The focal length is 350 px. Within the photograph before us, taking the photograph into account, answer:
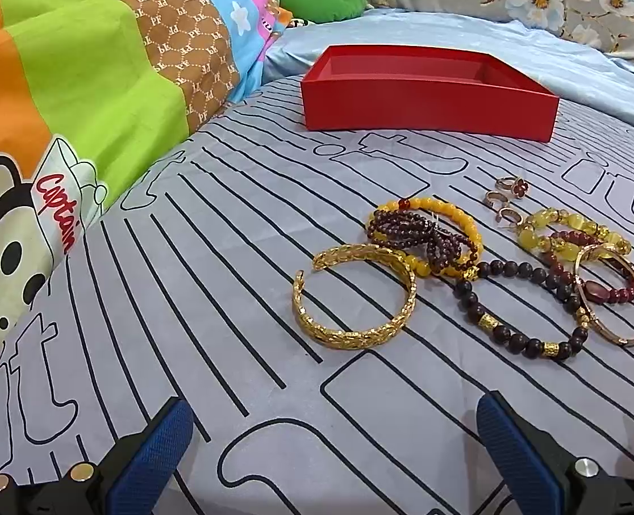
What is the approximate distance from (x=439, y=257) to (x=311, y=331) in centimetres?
6.8

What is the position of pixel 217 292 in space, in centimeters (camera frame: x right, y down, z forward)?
(-5.1, 1.7, 17.3)

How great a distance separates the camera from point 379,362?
0.134 meters

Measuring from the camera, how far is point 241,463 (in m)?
0.107

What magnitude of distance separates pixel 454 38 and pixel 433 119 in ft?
1.646

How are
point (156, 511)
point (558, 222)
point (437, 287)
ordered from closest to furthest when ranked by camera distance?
1. point (156, 511)
2. point (437, 287)
3. point (558, 222)

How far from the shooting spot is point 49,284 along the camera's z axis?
195 mm

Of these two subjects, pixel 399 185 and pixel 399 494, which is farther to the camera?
pixel 399 185

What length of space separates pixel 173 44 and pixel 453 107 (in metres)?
0.328

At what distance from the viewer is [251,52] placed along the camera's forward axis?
1.599 ft

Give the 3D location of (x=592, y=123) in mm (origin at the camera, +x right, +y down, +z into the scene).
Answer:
(362, -193, 336)

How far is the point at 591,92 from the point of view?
38.4 centimetres

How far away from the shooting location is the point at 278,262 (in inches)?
7.28

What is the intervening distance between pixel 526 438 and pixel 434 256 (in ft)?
0.329

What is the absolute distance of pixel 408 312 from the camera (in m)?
0.145

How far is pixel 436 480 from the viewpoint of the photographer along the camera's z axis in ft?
0.310

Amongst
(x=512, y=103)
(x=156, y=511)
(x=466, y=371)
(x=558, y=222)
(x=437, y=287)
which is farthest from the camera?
(x=512, y=103)

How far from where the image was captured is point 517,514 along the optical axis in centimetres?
7.8

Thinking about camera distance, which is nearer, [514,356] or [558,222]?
[514,356]

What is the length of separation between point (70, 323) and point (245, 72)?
0.438 m

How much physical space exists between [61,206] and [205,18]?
0.314m

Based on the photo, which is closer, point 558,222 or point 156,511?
point 156,511

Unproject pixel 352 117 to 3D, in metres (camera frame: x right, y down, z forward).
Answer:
(0.031, -0.127, 0.298)
